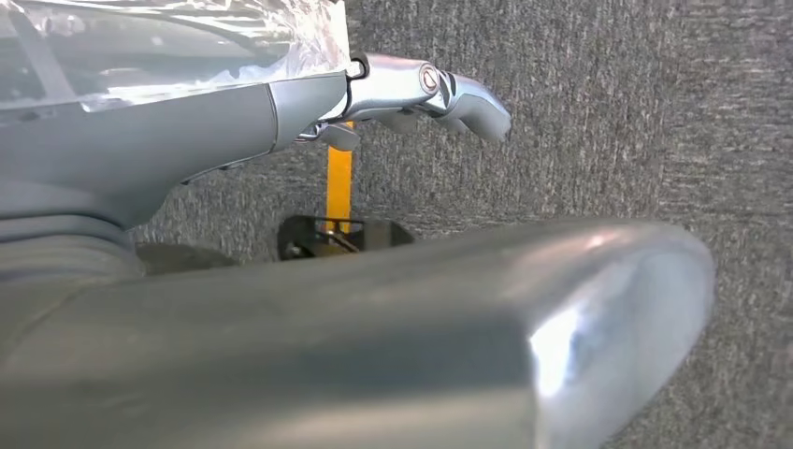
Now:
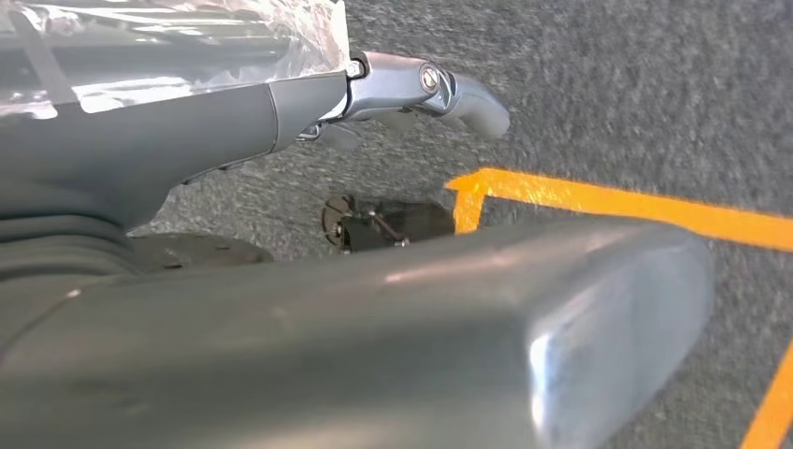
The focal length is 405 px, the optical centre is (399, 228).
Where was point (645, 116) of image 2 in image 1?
[595, 151]
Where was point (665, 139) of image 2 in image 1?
[614, 172]
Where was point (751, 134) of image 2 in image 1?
[687, 167]
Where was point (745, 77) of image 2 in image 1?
[677, 117]
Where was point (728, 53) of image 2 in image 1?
[662, 96]
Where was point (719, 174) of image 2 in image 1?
[664, 203]
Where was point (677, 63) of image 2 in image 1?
[619, 104]
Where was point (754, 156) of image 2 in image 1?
[691, 187]
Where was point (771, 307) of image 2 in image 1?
[719, 326]
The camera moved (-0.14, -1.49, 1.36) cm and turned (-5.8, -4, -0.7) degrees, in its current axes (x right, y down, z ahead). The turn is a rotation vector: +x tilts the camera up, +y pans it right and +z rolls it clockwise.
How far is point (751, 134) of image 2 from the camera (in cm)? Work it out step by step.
Same point in image 1: (687, 167)
Lens distortion: small
Corrected for the turn = (687, 167) rotated by (5.8, 4, 0.7) degrees = (740, 124)
Shift in x = 740 - 751 = -11 px
Pixels from centre = 740 - 399 = 341 px
Depth = (focal length * move right - pixels from centre * move ahead) / shift = (405 * (-0.14) - 341 * 1.36) / (-11) = (-56.7 - 463.76) / (-11) = -520.46 / (-11) = 47.3 cm
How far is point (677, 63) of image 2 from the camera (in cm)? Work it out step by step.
Same point in image 1: (619, 104)
Lens distortion: small
Corrected for the turn = (619, 104) rotated by (5.8, 4, 0.7) degrees = (668, 54)
Shift in x = 668 - 677 = -9 px, too small to triangulate
Depth ~ 46.6 cm
